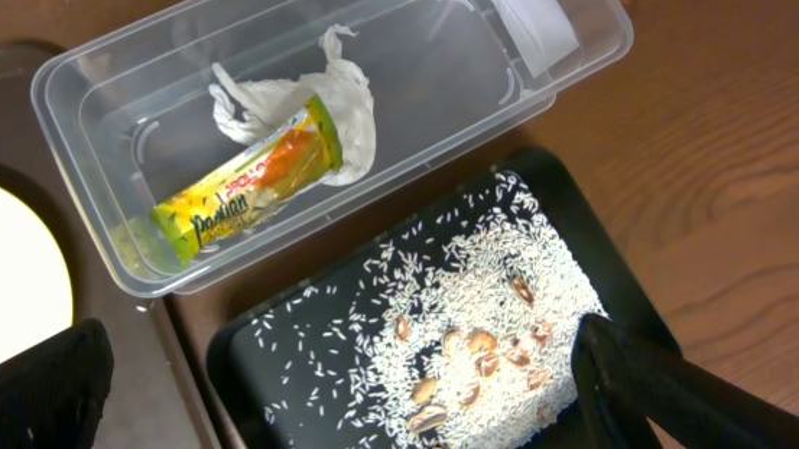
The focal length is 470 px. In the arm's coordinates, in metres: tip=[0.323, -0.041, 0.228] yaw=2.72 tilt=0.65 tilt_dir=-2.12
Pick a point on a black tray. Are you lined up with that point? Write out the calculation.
Black tray: pixel (242, 371)
Going straight down, the gripper lands at: (301, 309)
Gap right in the picture ≈ -0.039 m
Gap up in the picture ≈ -0.042 m
Picture right, in the arm's axes = (cos(yaw), sin(yaw)) = (cos(2.72), sin(2.72)) = (-0.912, 0.409)
Picture up, in the arm's axes = (-sin(yaw), cos(yaw)) = (-0.409, -0.912)
Move = gap right · picture right + gap up · picture up = -0.039 · (-0.912, 0.409) + (-0.042) · (-0.409, -0.912) = (0.053, 0.022) m
Target = tip + move = (0.323, -0.041) + (0.053, 0.022) = (0.376, -0.019) m
Length of the move = √(0.053² + 0.022²) = 0.057 m
Lined up (within 0.02 m)? 0.057 ≥ 0.02, so no
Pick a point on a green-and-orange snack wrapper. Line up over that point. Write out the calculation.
Green-and-orange snack wrapper: pixel (226, 204)
Going straight down, the gripper lands at: (301, 309)
Gap right in the picture ≈ -0.052 m
Gap up in the picture ≈ 0.068 m
Picture right, in the arm's axes = (cos(yaw), sin(yaw)) = (cos(2.72), sin(2.72)) = (-0.912, 0.409)
Picture up, in the arm's axes = (-sin(yaw), cos(yaw)) = (-0.409, -0.912)
Move = gap right · picture right + gap up · picture up = -0.052 · (-0.912, 0.409) + 0.068 · (-0.409, -0.912) = (0.020, -0.083) m
Target = tip + move = (0.323, -0.041) + (0.020, -0.083) = (0.343, -0.124) m
Length of the move = √(0.020² + (-0.083)²) = 0.085 m
Lined up before the move (within 0.02 m)? 0.085 ≥ 0.02, so no
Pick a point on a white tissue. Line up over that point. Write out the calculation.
White tissue: pixel (268, 100)
Going straight down, the gripper lands at: (301, 309)
Gap right in the picture ≈ -0.027 m
Gap up in the picture ≈ 0.138 m
Picture right, in the arm's axes = (cos(yaw), sin(yaw)) = (cos(2.72), sin(2.72)) = (-0.912, 0.409)
Picture up, in the arm's axes = (-sin(yaw), cos(yaw)) = (-0.409, -0.912)
Move = gap right · picture right + gap up · picture up = -0.027 · (-0.912, 0.409) + 0.138 · (-0.409, -0.912) = (-0.032, -0.137) m
Target = tip + move = (0.323, -0.041) + (-0.032, -0.137) = (0.291, -0.178) m
Length of the move = √((-0.032)² + (-0.137)²) = 0.141 m
Lined up before the move (within 0.02 m)? 0.141 ≥ 0.02, so no
